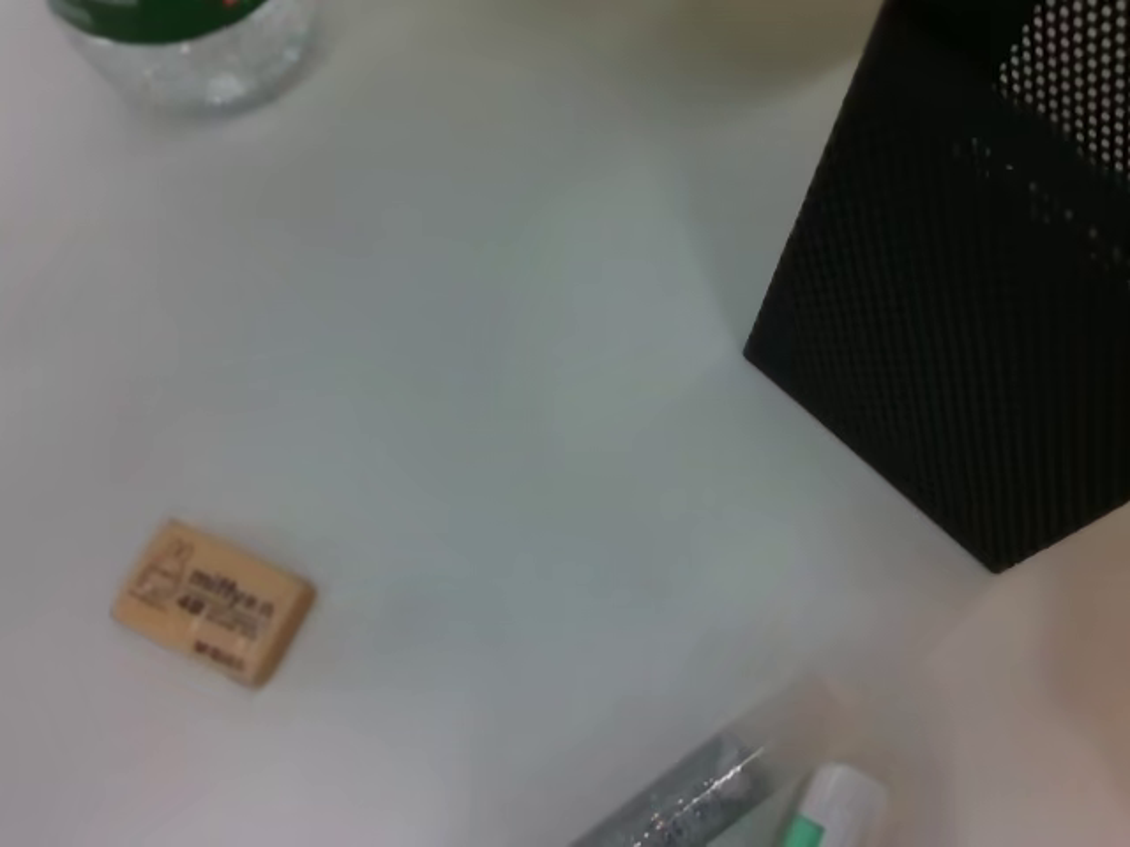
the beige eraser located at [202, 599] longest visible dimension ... 1.3in.
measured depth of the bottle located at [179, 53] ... 9.2in.
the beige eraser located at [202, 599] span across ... 0.8in.
